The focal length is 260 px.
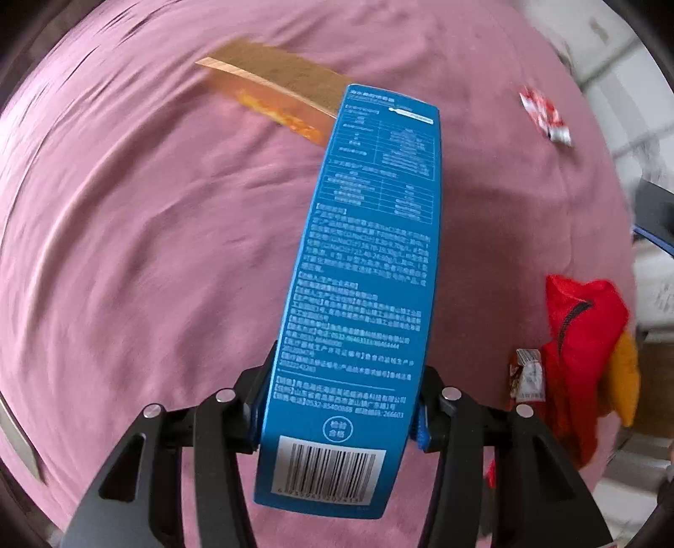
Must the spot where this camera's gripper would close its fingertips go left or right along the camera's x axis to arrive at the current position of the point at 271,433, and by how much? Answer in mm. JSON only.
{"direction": "left", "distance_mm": 19}

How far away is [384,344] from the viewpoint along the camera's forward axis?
0.241ft

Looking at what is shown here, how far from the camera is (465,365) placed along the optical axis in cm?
15.6

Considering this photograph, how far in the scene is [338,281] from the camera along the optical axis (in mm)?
76

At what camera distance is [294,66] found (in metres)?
0.123

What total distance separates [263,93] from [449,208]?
0.488 ft

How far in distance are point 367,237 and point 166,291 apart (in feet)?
0.415

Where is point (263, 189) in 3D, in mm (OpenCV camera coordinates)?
(-47, -58, 151)

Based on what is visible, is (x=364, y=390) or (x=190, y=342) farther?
(x=190, y=342)

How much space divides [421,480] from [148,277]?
0.231 meters

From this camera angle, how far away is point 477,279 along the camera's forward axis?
165 millimetres

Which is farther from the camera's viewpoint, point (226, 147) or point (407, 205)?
point (226, 147)

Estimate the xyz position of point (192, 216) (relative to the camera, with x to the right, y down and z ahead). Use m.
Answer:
(-0.091, -0.041, 0.141)

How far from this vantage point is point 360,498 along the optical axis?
0.197 ft

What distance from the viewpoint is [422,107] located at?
0.304 feet

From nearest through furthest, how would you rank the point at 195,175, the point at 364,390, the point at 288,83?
the point at 364,390 → the point at 288,83 → the point at 195,175

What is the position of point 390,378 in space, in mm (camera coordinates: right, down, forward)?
(15, 28, 71)

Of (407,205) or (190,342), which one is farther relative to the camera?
(190,342)

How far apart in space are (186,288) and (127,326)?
0.052m

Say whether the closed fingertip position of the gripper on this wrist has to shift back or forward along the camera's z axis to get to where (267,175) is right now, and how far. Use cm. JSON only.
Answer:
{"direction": "forward", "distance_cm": 2.2}

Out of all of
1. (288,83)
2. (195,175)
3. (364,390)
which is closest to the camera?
(364,390)

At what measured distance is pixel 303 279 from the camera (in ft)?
0.247

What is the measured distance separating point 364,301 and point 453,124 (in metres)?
0.200

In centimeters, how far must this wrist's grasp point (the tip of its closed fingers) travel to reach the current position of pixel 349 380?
6.1

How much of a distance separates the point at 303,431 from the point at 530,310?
0.657 feet

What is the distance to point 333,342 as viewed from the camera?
72mm

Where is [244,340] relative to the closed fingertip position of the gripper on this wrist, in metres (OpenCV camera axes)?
(-0.053, -0.002, 0.007)
